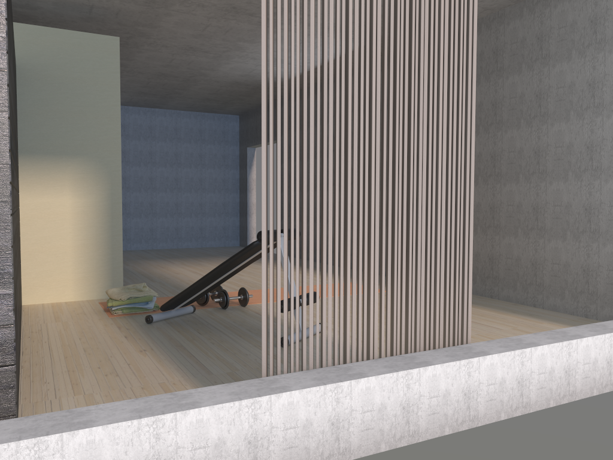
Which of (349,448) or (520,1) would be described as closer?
(349,448)

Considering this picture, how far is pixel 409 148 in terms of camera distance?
94.0 inches

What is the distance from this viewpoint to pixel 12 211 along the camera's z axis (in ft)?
7.36

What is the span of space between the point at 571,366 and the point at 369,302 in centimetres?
114

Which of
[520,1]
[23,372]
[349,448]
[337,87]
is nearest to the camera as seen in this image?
[349,448]

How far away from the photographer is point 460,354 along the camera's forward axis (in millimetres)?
2361

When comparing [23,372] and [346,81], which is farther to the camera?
[23,372]

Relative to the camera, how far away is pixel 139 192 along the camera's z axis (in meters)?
10.3

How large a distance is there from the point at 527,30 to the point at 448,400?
383 centimetres

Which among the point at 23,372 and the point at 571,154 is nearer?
the point at 23,372

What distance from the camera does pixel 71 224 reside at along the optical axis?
4972mm

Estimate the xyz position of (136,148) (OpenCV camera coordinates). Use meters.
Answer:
(-3.28, -1.57, 10.27)

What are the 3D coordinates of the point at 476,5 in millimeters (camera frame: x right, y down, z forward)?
(802, -1058, 2499)

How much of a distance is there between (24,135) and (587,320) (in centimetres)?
505

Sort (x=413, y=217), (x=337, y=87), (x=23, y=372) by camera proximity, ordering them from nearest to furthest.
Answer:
(x=337, y=87), (x=413, y=217), (x=23, y=372)

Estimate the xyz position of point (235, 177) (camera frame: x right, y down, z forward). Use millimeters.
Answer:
(-1502, -1109, 11244)

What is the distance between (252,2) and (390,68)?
10.0 ft

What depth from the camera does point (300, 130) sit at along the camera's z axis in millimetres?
8738

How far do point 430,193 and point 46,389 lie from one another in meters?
2.11

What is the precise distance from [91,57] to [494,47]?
151 inches

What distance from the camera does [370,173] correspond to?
7.48 ft

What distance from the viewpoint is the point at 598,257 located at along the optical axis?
13.9 feet

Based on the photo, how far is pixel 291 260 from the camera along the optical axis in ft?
6.92
